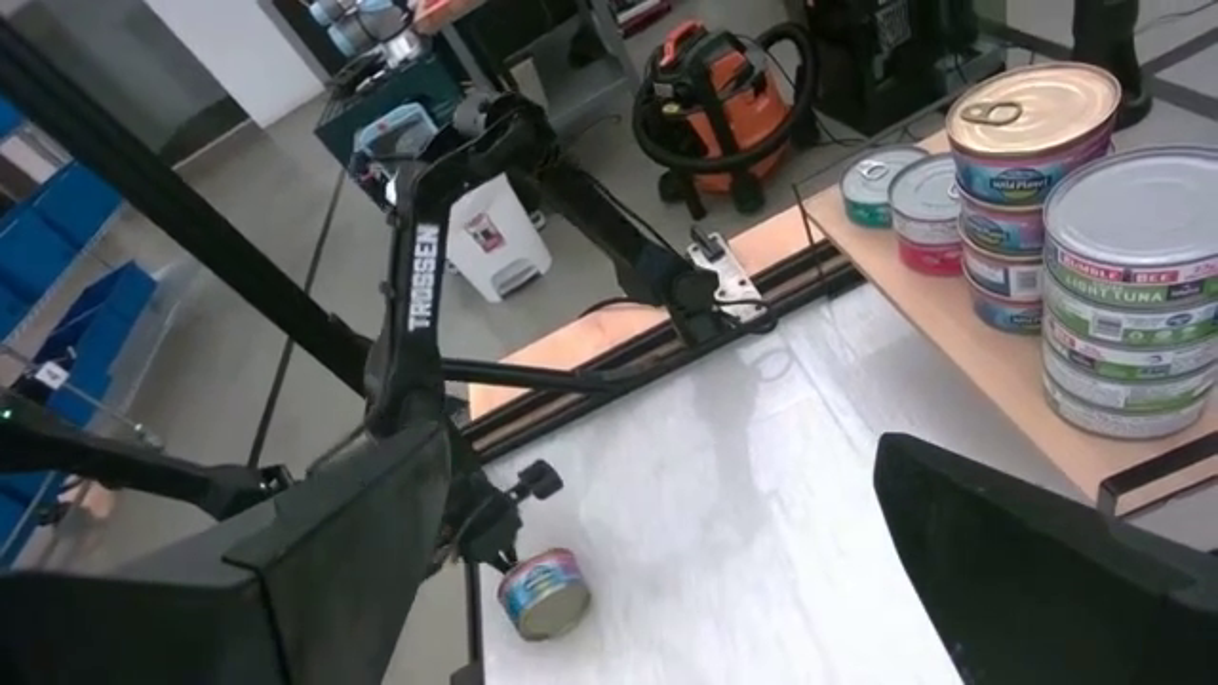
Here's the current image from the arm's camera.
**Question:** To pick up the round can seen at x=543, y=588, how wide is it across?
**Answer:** 8.1cm

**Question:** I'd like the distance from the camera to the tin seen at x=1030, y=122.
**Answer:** 36.3cm

